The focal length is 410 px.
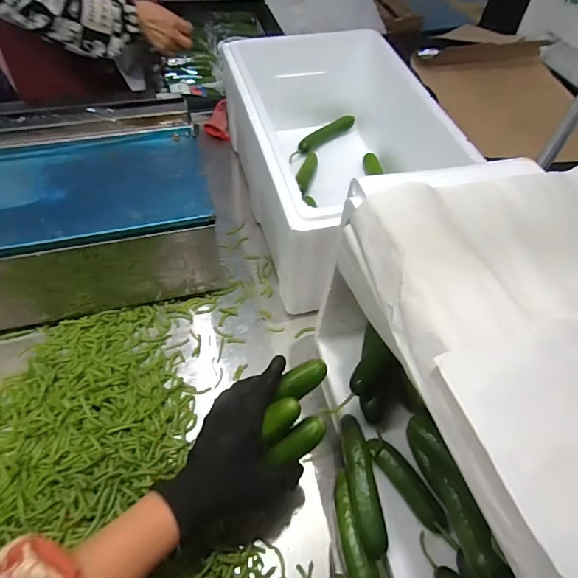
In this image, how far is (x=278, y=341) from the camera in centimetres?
60.1

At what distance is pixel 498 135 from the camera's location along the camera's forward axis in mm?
684

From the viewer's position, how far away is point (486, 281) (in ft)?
0.978

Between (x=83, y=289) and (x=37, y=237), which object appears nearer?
(x=37, y=237)

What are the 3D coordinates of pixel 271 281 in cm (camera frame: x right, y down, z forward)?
(-2.8, -1.2, 66.2)

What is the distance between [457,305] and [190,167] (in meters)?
0.428

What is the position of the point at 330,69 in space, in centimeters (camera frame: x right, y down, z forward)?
(8.1, -42.6, 79.8)

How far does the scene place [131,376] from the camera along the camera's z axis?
1.803 ft

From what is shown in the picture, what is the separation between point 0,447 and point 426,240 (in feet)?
1.748

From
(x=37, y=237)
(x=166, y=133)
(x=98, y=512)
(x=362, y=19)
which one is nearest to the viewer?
(x=98, y=512)

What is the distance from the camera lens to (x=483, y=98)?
0.882 meters

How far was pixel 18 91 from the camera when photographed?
95.0 centimetres

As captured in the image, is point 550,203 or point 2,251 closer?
point 550,203

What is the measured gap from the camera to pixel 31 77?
931 mm

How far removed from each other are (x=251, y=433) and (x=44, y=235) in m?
0.331

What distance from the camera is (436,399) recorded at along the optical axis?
0.881 feet

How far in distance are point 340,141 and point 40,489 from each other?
2.489 feet

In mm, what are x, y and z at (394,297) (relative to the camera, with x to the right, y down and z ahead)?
(79, 6, 308)

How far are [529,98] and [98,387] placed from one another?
97.4 centimetres

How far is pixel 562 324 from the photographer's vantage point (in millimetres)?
278

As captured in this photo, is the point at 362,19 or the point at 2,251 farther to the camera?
the point at 362,19

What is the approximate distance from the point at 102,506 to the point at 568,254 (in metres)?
0.498

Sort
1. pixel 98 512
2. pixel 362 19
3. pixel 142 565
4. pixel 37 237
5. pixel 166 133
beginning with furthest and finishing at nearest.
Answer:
pixel 362 19 > pixel 166 133 > pixel 37 237 > pixel 98 512 > pixel 142 565
